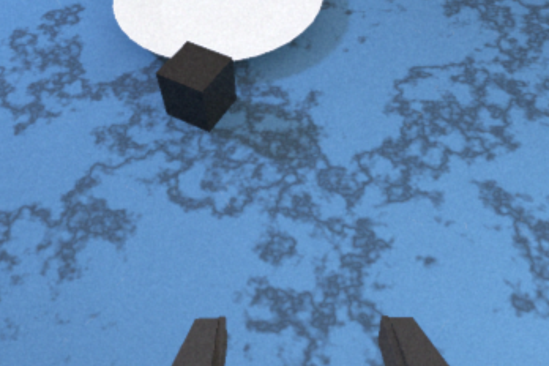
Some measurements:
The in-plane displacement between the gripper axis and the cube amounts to 7cm left and 1cm up.
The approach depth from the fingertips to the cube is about 31cm.
